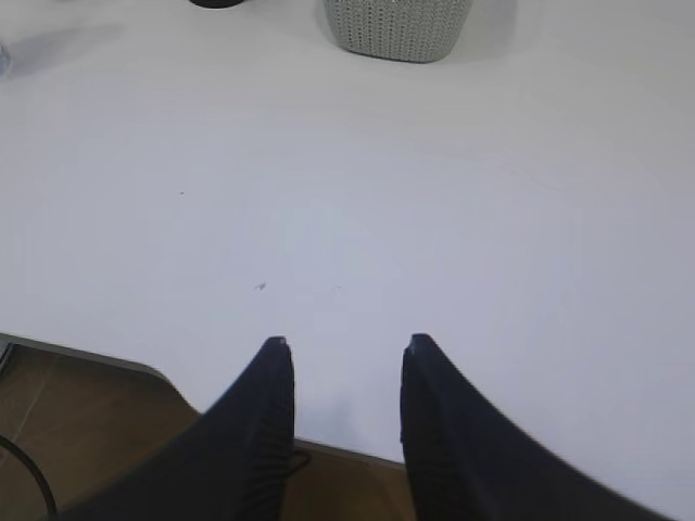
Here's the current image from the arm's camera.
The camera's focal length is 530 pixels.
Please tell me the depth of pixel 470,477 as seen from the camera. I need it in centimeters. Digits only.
7
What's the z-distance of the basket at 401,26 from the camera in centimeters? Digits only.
50
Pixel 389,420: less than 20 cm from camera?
No.
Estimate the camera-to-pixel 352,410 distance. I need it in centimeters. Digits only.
33
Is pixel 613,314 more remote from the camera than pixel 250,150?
No.
